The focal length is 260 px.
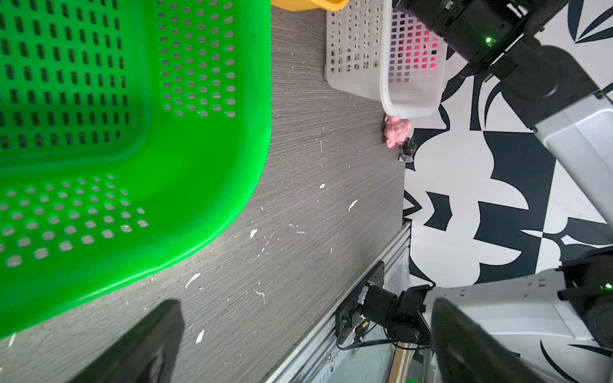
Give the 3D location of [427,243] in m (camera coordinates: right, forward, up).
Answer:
(0.352, 0.778, -0.139)

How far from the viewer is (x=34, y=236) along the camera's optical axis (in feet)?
0.346

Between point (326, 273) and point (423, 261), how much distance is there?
48.6cm

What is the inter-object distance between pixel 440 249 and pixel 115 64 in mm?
817

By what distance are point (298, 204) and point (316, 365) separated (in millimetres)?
279

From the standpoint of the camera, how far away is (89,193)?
0.139 m

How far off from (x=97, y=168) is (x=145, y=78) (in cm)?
6.7

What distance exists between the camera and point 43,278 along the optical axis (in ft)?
0.298

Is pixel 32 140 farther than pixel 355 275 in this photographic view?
No

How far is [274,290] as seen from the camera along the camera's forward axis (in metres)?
0.343

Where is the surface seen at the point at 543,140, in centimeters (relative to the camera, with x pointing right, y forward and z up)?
(24.3, 26.9, 5.0)

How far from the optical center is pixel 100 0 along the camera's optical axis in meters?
0.150

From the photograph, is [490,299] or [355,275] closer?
[490,299]

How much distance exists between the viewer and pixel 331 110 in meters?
0.379

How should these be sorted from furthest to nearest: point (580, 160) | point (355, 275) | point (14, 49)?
point (355, 275) > point (580, 160) > point (14, 49)

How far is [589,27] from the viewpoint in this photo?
472 millimetres

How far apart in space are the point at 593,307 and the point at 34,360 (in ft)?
1.655

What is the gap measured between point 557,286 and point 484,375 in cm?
38.0

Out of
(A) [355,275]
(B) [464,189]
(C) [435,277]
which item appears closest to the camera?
(A) [355,275]

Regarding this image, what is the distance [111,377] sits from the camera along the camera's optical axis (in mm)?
66

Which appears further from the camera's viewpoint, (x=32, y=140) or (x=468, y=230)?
(x=468, y=230)

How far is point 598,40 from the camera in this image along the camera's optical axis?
0.470 meters

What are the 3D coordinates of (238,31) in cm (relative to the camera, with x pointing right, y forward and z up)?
(-3.9, 14.0, 8.6)
